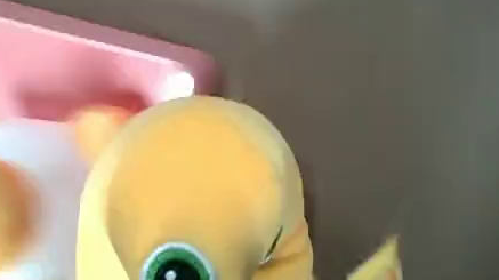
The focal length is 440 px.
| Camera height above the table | 344mm. |
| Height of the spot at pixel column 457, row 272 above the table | 0mm. |
